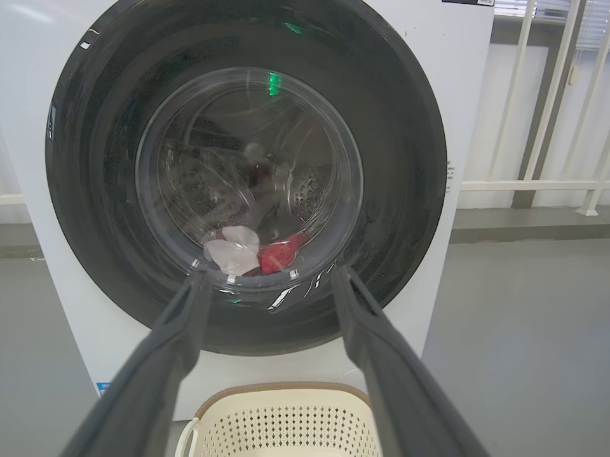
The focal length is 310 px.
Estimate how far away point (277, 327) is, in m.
0.426
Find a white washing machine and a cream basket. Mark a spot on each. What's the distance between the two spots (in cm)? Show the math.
White washing machine: at (206, 116), depth ≈ 38.8 cm
Cream basket: at (274, 419), depth ≈ 50.2 cm
Difference across the image ≈ 46.4 cm
Depth difference = 50.2 - 38.8 = 11.4 cm
Distance = √(difference across the image² + depth difference²) = √(46.4² + 11.4²) = 47.8 cm
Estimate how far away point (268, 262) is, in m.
0.480
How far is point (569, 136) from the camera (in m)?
1.224
